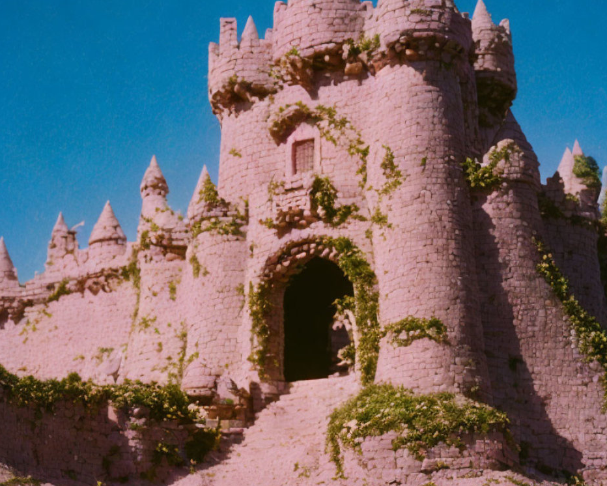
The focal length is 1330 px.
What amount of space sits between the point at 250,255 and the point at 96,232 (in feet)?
26.0

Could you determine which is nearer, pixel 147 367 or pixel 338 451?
pixel 338 451

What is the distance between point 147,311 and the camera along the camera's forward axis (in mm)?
40825

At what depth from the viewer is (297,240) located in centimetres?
3778

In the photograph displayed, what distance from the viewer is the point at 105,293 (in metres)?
43.5

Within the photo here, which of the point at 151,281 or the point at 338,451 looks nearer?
the point at 338,451

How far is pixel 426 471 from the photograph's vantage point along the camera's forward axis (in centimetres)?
3147

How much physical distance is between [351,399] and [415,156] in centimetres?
691

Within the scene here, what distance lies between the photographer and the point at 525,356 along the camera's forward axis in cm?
3532

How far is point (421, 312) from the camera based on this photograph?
34271 millimetres

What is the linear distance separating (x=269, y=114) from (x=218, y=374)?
328 inches

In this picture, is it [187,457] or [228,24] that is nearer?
[187,457]

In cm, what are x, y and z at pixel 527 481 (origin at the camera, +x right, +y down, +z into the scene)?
(530, 566, 3140)

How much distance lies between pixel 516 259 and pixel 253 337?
7.63 m

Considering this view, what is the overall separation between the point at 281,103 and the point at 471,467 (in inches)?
538

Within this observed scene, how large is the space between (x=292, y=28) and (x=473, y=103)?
5.82m

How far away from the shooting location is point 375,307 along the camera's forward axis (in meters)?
35.6

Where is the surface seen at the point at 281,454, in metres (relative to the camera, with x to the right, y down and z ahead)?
(-0.59, 5.53, 34.72)

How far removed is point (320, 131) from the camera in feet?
128

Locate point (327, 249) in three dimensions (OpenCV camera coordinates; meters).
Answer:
(0.69, 0.18, 37.56)

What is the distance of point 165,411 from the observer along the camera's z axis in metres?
34.6
